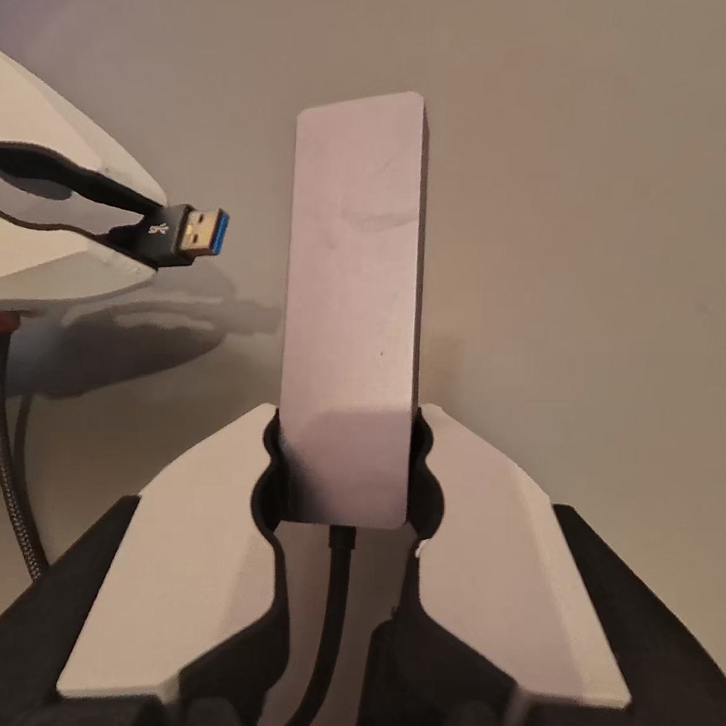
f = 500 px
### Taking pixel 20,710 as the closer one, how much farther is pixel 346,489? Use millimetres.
58mm

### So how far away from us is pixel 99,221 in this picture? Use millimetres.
270mm

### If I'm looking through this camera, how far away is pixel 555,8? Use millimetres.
244mm

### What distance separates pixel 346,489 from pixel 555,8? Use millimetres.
236mm

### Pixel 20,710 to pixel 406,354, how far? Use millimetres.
90mm

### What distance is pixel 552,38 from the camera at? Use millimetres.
239mm

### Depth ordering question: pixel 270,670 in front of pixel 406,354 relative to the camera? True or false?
true

